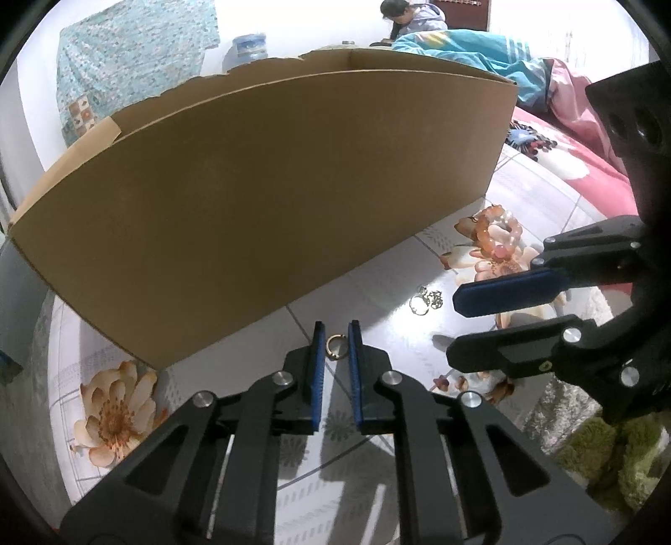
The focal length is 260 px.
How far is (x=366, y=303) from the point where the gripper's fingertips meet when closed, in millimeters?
24

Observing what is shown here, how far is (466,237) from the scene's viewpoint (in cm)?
17.2

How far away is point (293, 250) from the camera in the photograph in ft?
0.367

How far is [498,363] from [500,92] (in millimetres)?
158

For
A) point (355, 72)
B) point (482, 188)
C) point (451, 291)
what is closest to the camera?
point (355, 72)

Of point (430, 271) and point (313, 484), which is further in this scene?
point (430, 271)

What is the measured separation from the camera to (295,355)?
96 millimetres

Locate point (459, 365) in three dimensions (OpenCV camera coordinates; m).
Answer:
(0.047, 0.038, 0.086)

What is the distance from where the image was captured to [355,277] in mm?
152

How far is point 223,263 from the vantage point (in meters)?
0.093

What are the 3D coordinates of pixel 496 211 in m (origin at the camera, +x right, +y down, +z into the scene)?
(0.137, -0.048, 0.187)

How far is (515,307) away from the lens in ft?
0.324

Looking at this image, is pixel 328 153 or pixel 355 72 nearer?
pixel 355 72

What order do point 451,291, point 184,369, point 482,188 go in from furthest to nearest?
1. point 482,188
2. point 451,291
3. point 184,369

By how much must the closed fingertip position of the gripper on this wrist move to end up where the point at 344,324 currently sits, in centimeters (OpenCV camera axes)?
(0.4, -0.5, 0.2)

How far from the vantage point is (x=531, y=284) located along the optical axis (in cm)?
9.1

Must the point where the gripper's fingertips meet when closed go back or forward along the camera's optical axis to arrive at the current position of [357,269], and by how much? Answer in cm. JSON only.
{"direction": "forward", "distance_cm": 2.5}

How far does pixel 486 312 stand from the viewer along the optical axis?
0.107 m

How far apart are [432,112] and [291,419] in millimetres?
132

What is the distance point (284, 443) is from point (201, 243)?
0.299ft

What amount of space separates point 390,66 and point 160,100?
0.783 ft

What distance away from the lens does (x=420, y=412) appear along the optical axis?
0.198ft

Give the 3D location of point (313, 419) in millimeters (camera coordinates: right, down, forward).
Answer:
(-7, 44, 65)

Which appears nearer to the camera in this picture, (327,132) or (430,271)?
(327,132)

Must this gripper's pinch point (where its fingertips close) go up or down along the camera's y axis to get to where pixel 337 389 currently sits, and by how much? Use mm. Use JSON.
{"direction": "down", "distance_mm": 22}

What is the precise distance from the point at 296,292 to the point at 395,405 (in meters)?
0.084

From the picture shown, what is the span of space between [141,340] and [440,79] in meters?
0.178
